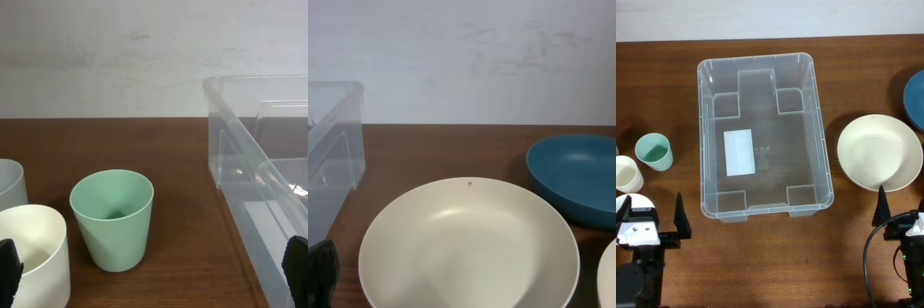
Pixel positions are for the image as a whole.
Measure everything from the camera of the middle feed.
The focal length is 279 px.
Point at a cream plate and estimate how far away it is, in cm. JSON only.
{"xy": [470, 244], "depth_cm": 32.2}
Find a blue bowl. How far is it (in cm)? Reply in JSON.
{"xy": [602, 179], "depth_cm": 44.1}
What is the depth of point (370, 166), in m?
0.466
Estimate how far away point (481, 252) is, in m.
0.311
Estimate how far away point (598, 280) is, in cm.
23.4
